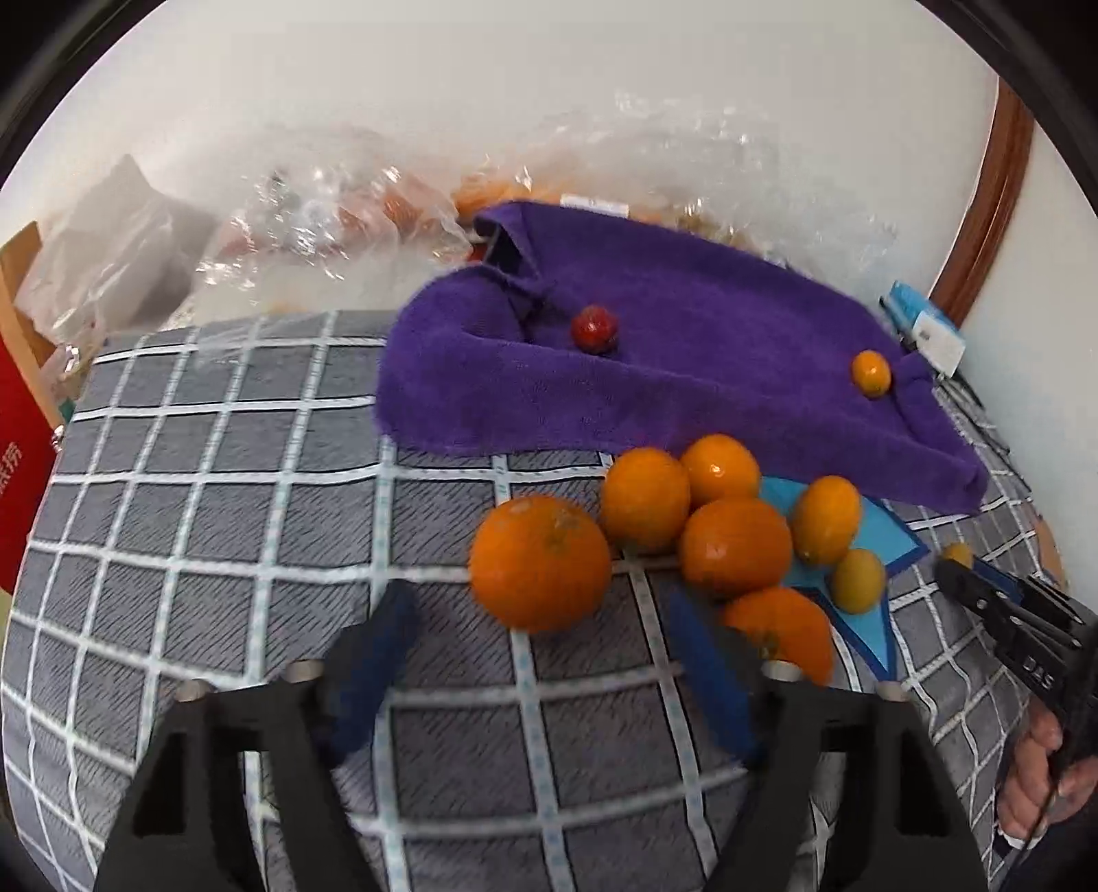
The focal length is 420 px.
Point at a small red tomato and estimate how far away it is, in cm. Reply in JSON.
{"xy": [592, 326], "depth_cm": 18.9}
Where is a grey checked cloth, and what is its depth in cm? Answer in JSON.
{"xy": [226, 512], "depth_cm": 12.4}
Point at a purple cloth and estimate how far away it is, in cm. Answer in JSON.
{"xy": [729, 342], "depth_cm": 23.4}
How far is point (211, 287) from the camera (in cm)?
17.0
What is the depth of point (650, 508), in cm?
12.8
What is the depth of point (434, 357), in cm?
13.7
